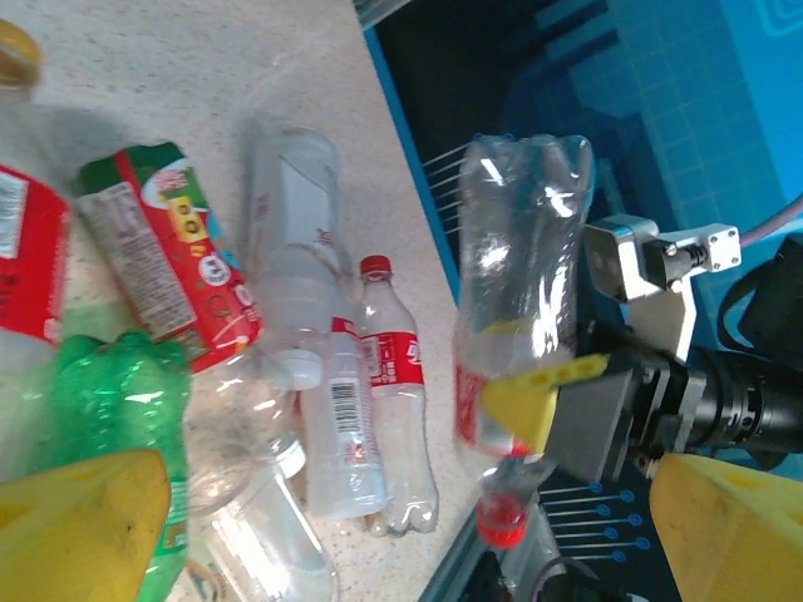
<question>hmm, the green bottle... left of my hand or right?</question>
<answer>left</answer>
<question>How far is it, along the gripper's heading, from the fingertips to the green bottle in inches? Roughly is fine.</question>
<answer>roughly 4 in</answer>
